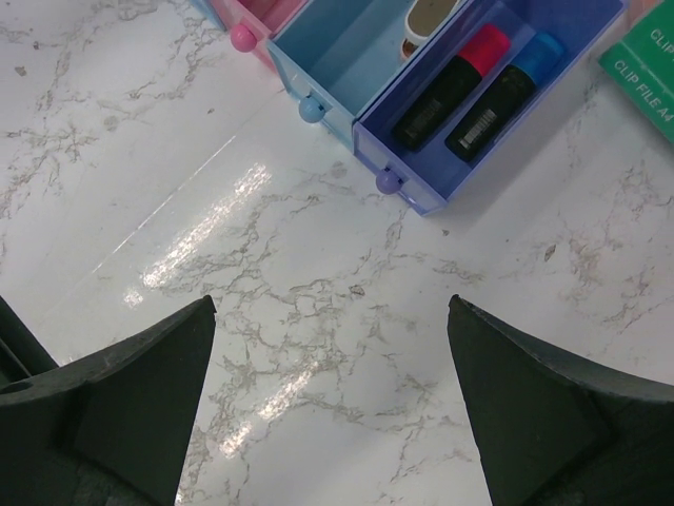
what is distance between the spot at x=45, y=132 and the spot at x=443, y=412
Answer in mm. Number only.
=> 399
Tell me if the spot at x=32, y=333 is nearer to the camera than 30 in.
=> Yes
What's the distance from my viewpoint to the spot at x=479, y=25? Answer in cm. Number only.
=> 30.8
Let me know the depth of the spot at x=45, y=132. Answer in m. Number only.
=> 0.344
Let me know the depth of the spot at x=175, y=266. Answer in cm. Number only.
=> 33.4
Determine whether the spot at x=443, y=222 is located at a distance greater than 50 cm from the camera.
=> No
